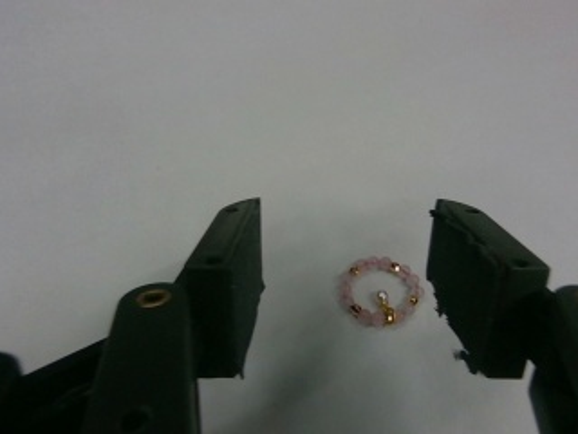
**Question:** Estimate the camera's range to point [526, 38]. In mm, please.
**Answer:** Approx. 210 mm

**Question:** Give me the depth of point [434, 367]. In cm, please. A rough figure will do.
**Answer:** Approx. 12 cm

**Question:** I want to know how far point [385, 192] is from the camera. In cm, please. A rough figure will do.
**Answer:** Approx. 16 cm

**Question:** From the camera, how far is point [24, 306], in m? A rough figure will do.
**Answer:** Approx. 0.14 m

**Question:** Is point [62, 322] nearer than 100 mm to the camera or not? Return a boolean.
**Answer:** False

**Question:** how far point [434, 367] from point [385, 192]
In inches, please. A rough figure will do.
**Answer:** Approx. 3 in

